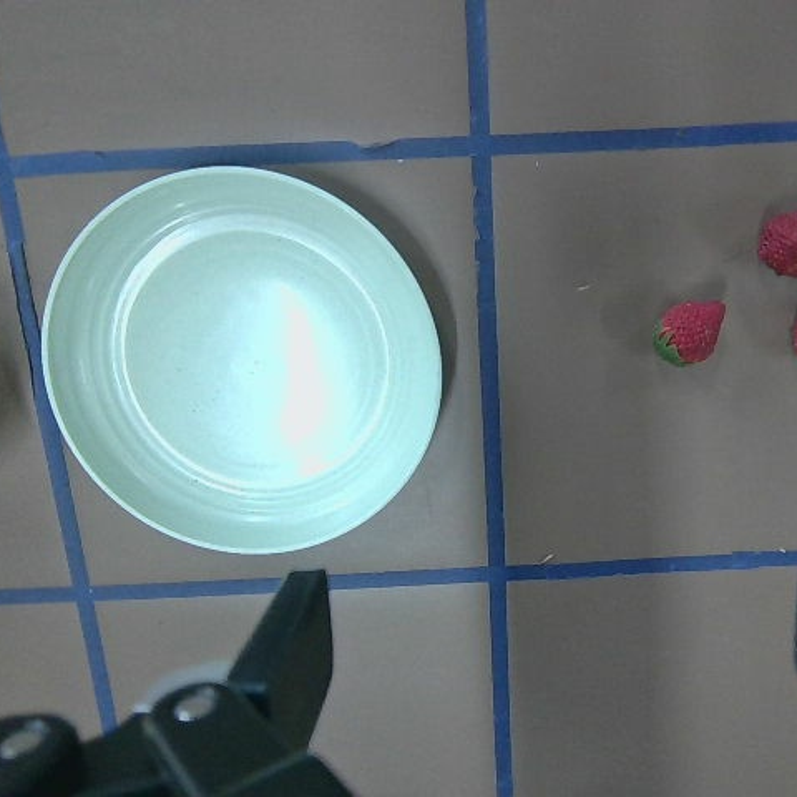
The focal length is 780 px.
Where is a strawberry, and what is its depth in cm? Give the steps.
Pixel: (686, 332)
Edges: (678, 363), (696, 303)
Span in pixels = √((696 − 678)² + (363 − 303)²) = 63 px
Physical span ≈ 3.2 cm
Distance = focal length × physical span ÷ span in pixels = 780 × 3.2 ÷ 63 = 39.6 cm
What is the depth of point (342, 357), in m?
0.41
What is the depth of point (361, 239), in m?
0.39
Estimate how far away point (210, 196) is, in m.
0.38
